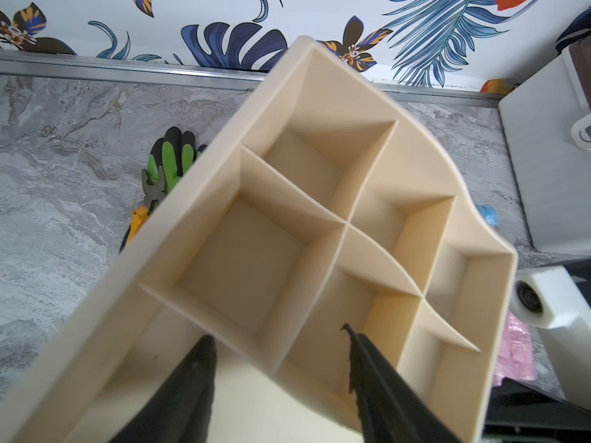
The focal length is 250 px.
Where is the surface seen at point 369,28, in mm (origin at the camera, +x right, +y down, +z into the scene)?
(123, -302, 404)

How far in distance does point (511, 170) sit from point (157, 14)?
684 millimetres

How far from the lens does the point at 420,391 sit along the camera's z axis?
146mm

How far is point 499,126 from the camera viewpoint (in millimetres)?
536

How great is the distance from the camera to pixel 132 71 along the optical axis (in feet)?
1.248

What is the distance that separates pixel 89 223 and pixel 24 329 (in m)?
0.127

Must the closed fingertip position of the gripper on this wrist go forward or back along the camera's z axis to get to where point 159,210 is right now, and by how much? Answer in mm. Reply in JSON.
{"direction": "back", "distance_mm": 26}

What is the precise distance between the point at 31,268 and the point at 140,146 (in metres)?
0.194

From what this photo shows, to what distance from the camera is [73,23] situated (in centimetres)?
33.6

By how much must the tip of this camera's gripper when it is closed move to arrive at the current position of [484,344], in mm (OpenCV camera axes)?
(105, 16, 43)

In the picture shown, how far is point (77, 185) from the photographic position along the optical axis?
32.1cm

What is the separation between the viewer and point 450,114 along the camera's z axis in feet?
1.669

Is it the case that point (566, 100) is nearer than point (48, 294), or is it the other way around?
point (48, 294)

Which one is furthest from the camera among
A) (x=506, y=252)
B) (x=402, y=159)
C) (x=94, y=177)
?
(x=94, y=177)

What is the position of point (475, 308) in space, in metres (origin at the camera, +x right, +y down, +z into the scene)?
(0.107, 0.048, 0.155)

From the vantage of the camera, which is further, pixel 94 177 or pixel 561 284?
pixel 94 177

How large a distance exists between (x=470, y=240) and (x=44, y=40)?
1.963ft

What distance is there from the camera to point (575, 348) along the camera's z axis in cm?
16.4

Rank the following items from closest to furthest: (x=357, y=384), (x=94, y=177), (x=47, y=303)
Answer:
(x=357, y=384), (x=47, y=303), (x=94, y=177)

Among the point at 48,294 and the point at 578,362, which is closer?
the point at 578,362

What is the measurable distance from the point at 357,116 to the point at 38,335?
0.401 meters

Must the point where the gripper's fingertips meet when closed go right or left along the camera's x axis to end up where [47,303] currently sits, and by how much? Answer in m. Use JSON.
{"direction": "left", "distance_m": 0.292}

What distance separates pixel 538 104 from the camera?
1.520ft

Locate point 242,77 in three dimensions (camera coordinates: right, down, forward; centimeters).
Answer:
(-9.5, -24.2, 43.0)

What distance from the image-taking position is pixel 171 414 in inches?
2.44

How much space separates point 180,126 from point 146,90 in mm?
79

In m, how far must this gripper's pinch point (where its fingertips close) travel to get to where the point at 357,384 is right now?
0.030
